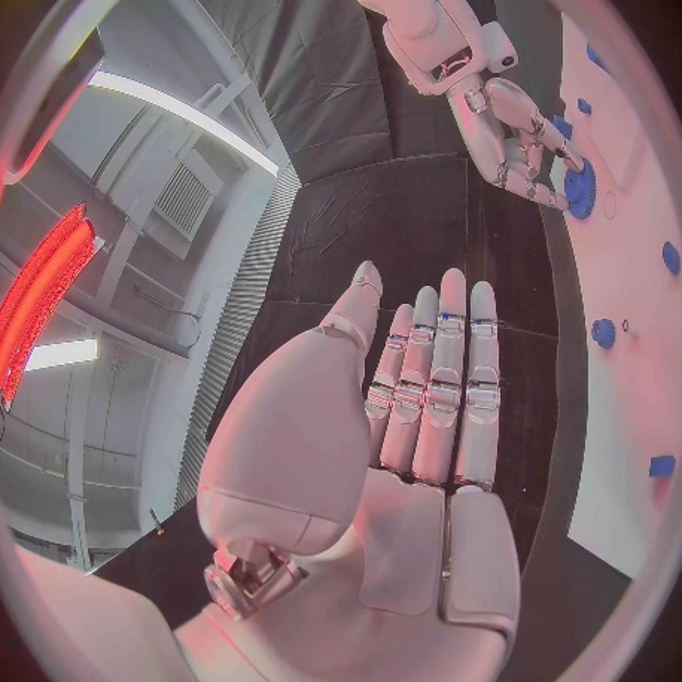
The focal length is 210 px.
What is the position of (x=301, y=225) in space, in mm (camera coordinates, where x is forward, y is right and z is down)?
(1234, -257, -607)

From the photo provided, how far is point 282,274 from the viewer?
1.175 m

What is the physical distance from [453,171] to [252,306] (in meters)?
1.318

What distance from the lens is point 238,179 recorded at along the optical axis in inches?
85.28

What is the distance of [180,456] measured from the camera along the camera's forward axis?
1.176 meters

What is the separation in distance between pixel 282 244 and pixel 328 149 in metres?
0.594

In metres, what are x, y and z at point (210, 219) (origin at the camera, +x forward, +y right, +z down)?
(1.952, -1.533, -1.162)

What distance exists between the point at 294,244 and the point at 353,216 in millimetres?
416

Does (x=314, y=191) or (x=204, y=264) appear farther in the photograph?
(x=204, y=264)

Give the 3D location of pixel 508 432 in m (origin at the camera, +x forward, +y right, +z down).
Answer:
(0.454, 0.495, 0.212)

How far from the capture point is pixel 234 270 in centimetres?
154.4

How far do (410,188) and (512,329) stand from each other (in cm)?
71.9

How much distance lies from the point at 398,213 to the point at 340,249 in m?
0.320

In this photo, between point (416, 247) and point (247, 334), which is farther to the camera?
point (247, 334)

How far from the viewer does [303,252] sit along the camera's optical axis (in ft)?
3.732

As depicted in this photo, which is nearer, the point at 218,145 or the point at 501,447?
the point at 501,447

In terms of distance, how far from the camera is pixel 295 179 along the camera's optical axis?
1.520 m

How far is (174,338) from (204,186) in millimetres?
1389

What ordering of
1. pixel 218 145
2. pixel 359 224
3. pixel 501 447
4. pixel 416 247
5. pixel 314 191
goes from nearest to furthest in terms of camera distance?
1. pixel 501 447
2. pixel 416 247
3. pixel 359 224
4. pixel 314 191
5. pixel 218 145

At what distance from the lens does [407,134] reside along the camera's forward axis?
857 millimetres

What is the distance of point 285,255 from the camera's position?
1224 mm

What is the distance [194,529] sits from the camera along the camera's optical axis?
0.525 meters

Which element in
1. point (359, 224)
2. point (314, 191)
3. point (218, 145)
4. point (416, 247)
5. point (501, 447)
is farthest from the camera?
point (218, 145)
